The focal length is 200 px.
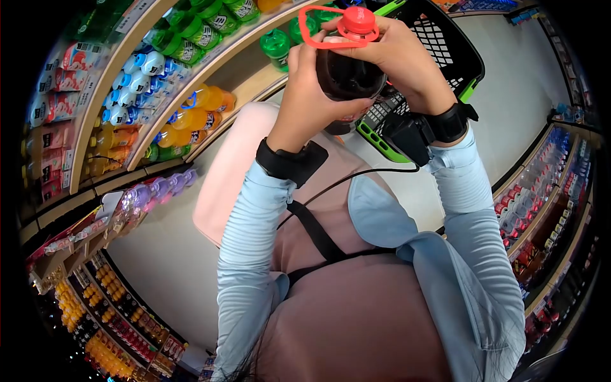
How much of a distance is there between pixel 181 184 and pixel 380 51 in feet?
3.224

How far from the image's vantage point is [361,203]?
37.3cm

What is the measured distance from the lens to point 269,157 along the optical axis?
21.9 cm

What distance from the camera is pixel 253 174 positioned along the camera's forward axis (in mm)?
235

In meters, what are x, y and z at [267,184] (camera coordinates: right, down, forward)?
(-0.054, -0.011, 0.231)

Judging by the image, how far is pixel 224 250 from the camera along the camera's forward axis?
0.865ft

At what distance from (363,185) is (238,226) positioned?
0.248 m

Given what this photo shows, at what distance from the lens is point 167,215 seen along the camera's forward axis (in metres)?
1.179

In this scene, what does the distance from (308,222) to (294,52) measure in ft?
1.020

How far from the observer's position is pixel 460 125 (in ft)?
0.474

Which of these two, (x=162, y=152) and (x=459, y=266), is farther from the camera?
(x=162, y=152)

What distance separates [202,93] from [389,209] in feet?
2.223

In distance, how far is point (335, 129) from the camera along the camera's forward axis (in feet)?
1.709

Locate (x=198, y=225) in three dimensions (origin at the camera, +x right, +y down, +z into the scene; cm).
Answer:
(-36.6, 10.1, 54.4)

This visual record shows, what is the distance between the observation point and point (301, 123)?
20.6cm

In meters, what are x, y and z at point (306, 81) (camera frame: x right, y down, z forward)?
(-0.007, -0.122, 0.186)

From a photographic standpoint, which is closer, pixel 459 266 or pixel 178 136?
pixel 459 266

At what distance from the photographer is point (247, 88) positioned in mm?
782

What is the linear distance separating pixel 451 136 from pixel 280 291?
378 millimetres

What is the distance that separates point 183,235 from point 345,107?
62.85 inches
